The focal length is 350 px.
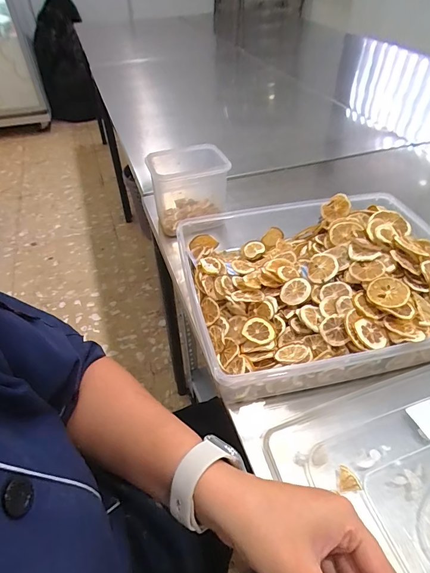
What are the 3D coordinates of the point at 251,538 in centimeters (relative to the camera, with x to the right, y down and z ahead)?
(2.3, 16.0, 22.5)

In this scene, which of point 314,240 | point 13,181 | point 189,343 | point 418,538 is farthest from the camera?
point 13,181

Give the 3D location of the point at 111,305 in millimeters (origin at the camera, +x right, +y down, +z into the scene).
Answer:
(-433, 81, 1469)

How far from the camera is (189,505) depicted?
26.1 cm

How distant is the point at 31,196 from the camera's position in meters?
2.09

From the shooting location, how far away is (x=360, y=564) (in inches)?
8.97

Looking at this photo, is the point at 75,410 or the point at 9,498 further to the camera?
the point at 75,410

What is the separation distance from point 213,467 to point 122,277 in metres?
1.42

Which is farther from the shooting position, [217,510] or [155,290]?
[155,290]

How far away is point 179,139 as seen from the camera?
110.2 centimetres

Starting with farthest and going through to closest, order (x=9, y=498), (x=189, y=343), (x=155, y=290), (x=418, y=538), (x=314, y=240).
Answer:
(x=155, y=290)
(x=189, y=343)
(x=314, y=240)
(x=418, y=538)
(x=9, y=498)

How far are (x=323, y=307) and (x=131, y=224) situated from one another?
1.58 meters

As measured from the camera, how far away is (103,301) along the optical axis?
59.60 inches

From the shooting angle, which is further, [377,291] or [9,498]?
[377,291]

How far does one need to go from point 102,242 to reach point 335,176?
131.0 cm

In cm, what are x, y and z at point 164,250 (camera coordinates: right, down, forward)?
(-8.6, -6.1, 59.5)

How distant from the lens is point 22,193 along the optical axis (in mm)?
2146

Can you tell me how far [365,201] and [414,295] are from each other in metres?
0.22

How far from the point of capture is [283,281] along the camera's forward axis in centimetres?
47.4

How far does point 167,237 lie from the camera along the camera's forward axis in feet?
2.02

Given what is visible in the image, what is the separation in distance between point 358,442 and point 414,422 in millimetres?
65

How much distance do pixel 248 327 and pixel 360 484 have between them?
0.19m

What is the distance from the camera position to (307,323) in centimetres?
41.2
